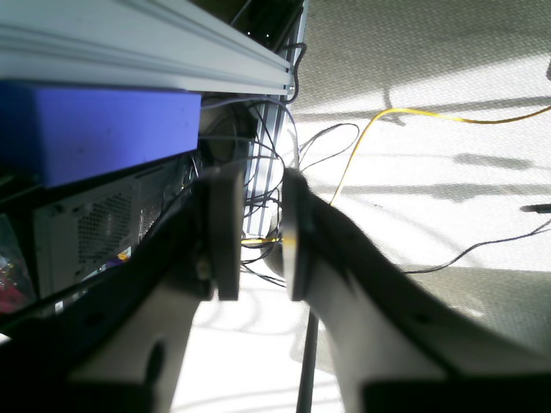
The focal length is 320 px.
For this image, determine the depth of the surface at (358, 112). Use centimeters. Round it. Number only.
70
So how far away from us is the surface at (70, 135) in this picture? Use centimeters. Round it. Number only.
15
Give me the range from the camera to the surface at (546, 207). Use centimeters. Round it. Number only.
69
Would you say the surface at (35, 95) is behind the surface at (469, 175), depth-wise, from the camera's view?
no
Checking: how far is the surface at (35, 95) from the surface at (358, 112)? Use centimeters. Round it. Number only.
66
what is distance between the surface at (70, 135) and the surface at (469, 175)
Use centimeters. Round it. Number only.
76
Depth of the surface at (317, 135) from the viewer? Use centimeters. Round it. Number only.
73
